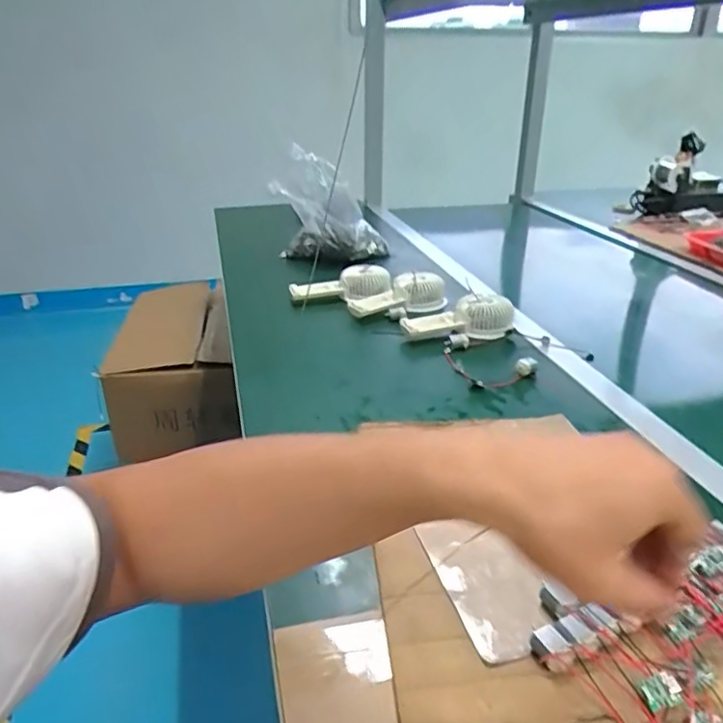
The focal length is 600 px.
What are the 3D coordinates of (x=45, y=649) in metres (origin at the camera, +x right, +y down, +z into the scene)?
(-0.158, 0.144, 0.298)

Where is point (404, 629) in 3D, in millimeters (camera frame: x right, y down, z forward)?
(29, 182, 407)

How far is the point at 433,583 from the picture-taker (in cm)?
42.9

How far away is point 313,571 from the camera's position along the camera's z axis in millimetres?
456

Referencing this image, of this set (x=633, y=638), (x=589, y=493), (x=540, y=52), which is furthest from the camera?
(x=540, y=52)

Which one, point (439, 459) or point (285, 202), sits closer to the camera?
point (439, 459)

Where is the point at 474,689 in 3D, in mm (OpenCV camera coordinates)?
(69, 200, 364)

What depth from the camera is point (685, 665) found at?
1.170 feet

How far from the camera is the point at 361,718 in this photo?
351 millimetres

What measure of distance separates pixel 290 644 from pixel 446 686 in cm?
10.5

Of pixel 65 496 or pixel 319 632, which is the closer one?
pixel 65 496

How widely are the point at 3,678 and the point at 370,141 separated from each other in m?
1.506

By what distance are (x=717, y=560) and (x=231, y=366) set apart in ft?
3.506

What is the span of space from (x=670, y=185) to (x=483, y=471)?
1.396 m

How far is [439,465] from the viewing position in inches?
12.21

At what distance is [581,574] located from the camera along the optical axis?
28.9 centimetres

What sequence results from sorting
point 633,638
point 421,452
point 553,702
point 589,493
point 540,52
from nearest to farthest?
point 589,493
point 421,452
point 553,702
point 633,638
point 540,52

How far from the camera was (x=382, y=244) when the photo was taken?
121.6cm

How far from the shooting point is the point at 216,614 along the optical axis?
0.988 metres

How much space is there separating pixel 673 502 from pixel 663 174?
137.2 cm

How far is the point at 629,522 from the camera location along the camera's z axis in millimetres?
290

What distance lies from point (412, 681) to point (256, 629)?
0.688 m

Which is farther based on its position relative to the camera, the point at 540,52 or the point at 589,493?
the point at 540,52
